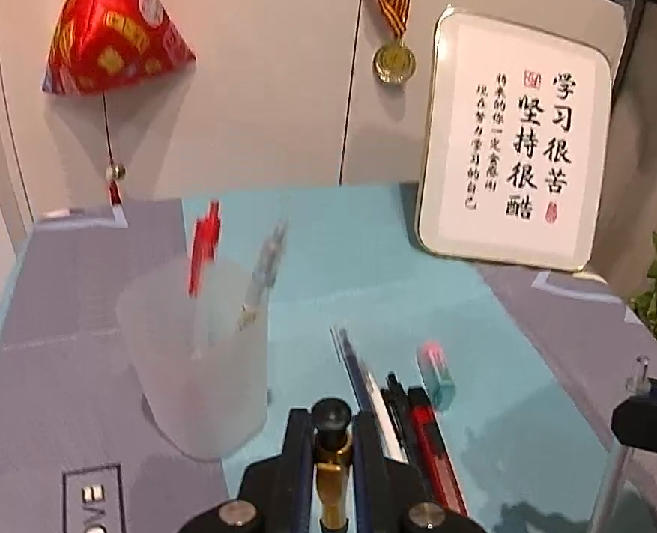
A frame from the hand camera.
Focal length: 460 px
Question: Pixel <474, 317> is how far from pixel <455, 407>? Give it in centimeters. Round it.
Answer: About 10 cm

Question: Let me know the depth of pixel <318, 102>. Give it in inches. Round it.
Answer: About 26 in

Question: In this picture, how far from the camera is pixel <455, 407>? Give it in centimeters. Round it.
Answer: About 29 cm

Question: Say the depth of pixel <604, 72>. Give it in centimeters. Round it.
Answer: About 39 cm

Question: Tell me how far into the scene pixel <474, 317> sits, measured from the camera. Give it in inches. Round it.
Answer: About 14 in

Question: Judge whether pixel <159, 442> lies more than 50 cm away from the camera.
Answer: No

